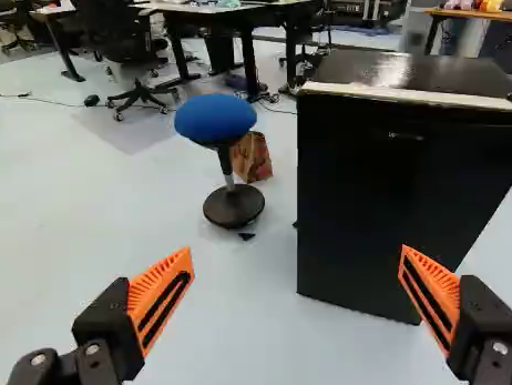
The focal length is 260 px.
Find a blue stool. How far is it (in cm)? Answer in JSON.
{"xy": [214, 120], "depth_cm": 93.2}
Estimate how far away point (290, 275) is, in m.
1.10
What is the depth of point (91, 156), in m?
1.84
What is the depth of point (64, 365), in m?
0.10
